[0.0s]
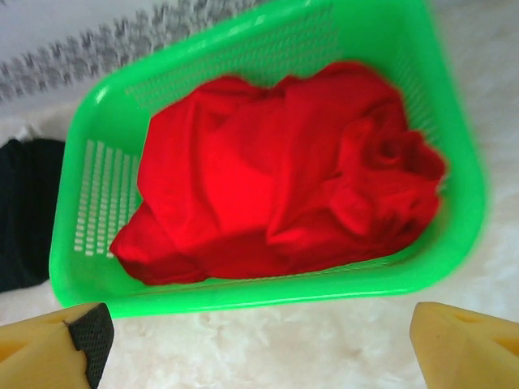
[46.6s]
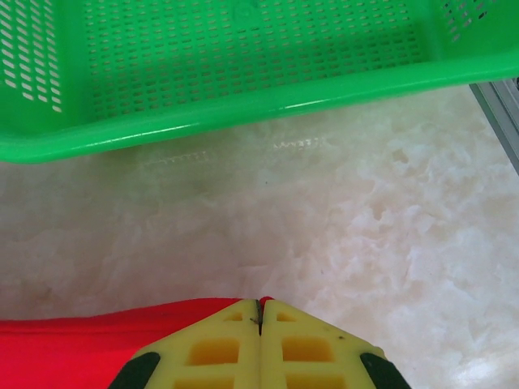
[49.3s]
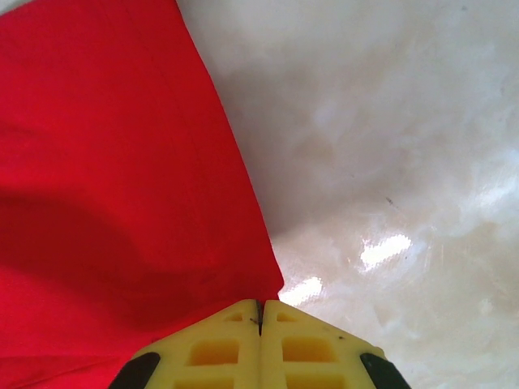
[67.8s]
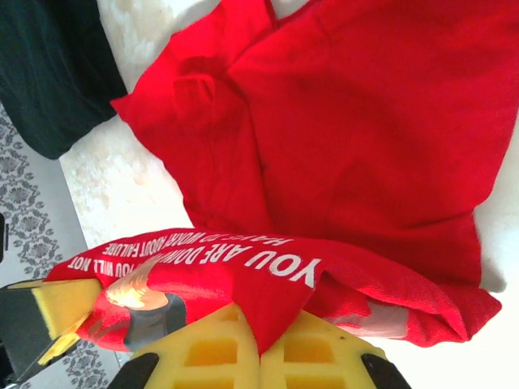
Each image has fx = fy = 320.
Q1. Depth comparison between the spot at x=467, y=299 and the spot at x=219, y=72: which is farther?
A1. the spot at x=219, y=72

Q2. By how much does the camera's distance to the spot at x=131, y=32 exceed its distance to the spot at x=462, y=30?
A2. about 6.8 inches

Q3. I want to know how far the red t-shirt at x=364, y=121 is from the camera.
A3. about 6.9 inches

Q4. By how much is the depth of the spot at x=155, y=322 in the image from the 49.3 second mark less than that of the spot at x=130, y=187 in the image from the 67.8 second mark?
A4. 11.7 inches

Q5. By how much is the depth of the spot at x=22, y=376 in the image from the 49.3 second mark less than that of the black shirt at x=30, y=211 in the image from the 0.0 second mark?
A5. 12.0 inches

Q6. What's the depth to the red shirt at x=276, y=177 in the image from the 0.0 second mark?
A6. about 10.8 inches

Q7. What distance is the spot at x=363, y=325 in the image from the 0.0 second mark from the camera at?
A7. about 10.9 inches

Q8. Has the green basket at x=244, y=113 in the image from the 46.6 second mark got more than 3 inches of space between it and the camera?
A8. yep

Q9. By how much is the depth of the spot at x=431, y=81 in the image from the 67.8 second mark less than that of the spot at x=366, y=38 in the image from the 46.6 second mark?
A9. 4.6 inches

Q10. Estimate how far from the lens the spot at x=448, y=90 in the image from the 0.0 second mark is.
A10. about 8.2 inches

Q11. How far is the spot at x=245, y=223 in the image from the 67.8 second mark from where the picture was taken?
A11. about 9.8 inches

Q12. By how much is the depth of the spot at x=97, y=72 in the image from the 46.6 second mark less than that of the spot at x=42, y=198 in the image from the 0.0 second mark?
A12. 7.7 inches

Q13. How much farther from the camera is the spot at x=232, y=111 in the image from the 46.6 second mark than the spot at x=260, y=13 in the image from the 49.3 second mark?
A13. 2.2 inches

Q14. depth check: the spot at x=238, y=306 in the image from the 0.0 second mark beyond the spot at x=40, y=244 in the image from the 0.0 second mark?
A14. nope

